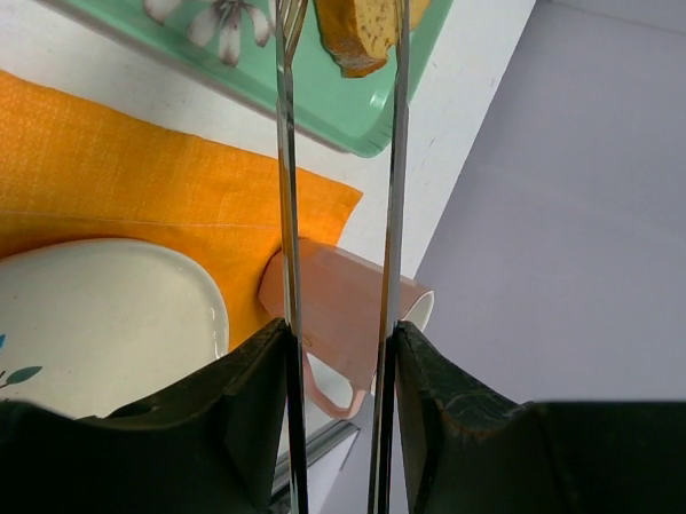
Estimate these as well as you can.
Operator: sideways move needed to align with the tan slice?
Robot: 0.4 cm right
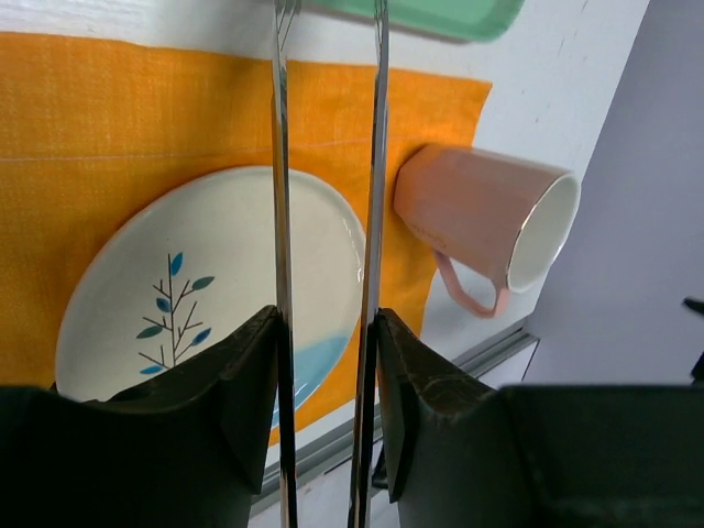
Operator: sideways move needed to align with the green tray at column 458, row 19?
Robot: 8.3 cm right
